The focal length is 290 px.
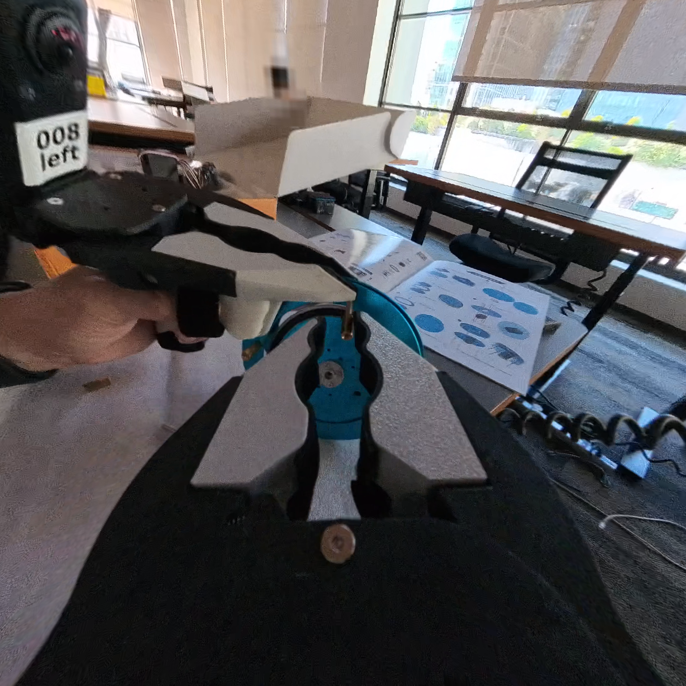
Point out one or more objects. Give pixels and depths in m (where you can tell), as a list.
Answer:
- white cardboard box [297,148]: 0.423 m
- small brass standoff [347,324]

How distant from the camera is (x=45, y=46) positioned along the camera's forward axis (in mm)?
107

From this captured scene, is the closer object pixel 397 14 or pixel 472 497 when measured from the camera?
pixel 472 497

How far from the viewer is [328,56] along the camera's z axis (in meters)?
3.869

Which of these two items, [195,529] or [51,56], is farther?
[51,56]

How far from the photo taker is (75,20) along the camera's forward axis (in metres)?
0.112

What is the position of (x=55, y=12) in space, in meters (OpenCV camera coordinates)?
(-0.105, -0.120, 0.105)

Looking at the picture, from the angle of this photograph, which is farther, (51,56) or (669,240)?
(669,240)

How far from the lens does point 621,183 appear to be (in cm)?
242.6

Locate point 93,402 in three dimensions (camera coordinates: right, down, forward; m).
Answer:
(-0.179, 0.043, 0.206)

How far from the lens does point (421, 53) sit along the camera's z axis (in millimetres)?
3359

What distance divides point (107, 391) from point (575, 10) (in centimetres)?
396.5

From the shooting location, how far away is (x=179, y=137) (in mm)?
1187

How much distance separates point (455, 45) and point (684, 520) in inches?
170.03

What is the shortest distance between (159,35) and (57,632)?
312.54 inches

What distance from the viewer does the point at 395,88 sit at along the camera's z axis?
3.697 meters

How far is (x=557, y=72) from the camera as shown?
247.6cm

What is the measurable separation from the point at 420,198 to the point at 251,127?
40.46 inches
